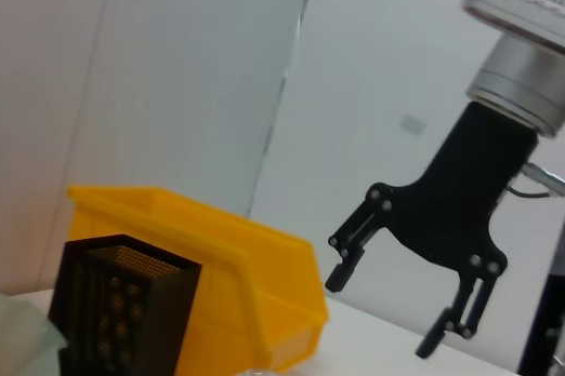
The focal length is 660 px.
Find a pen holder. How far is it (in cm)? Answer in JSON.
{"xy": [123, 296], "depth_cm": 41.9}
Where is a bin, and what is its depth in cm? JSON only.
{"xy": [258, 317], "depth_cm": 49.1}
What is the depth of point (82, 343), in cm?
43.2
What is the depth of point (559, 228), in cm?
81.1
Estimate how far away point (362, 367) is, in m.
0.679
